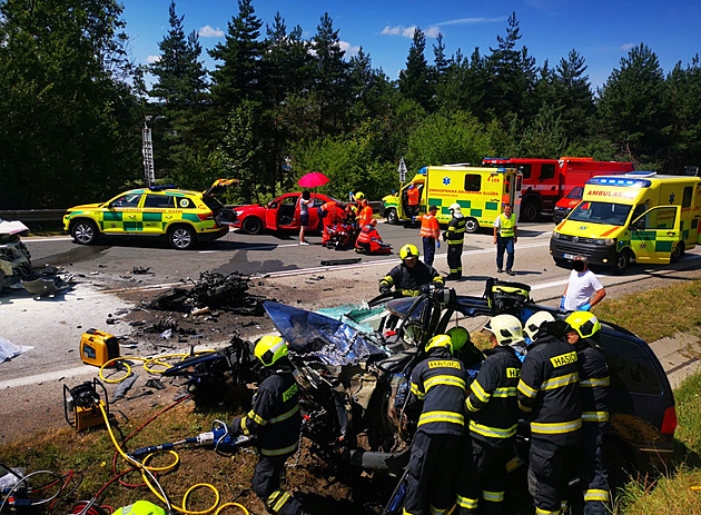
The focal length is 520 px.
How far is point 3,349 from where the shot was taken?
291 inches

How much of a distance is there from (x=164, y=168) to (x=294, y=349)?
38.6 metres

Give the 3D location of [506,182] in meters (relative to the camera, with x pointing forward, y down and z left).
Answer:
(20.19, -2.90, -6.08)

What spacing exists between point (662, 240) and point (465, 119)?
29006 millimetres

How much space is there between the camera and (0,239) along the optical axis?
10031 millimetres

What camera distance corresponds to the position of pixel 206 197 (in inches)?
602

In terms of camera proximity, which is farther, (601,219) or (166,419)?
(601,219)

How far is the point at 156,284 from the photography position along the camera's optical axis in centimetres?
1135

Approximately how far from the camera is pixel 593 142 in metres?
47.8

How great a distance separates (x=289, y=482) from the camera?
5156mm

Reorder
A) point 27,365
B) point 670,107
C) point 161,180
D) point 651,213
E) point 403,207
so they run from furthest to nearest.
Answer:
point 670,107
point 161,180
point 403,207
point 651,213
point 27,365

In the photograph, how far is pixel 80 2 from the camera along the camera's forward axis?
26953 millimetres

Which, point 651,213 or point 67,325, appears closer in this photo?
point 67,325

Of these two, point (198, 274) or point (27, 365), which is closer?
point (27, 365)

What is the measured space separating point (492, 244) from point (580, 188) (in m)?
9.61

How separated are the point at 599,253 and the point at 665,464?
9589 mm

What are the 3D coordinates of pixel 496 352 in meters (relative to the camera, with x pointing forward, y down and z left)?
(4.41, 0.80, -1.24)

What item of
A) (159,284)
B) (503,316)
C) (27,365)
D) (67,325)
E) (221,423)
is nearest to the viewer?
(503,316)

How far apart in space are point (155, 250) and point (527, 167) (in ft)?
61.9

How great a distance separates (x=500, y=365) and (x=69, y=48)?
880 inches

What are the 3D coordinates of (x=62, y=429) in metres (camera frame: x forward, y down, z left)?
(5.40, 1.80, 2.99)

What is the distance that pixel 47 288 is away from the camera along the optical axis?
1008cm

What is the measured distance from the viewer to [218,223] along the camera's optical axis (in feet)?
50.6
